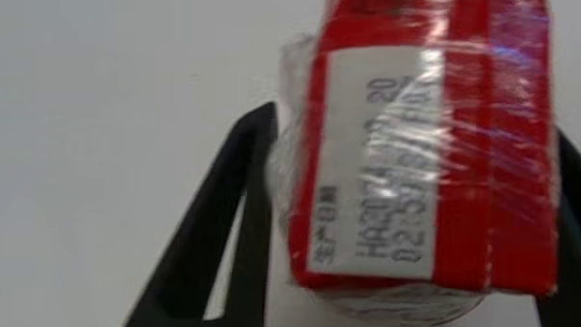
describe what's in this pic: A red package in shiny clear plastic wrap, with a printed pale label, is seen close up between black gripper fingers over a plain white surface.
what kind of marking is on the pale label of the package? It has dot-matrix style printed letters and numbers, with some Chinese characters at one end.
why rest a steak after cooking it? Resting lets the juices settle so less runs out when you cut it.
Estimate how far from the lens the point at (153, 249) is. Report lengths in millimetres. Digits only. 157
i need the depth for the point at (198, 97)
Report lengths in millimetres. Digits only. 166
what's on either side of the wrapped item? black gripper fingers
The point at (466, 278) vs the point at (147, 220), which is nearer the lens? point at (466, 278)
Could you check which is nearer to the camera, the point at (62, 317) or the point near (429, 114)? point near (429, 114)
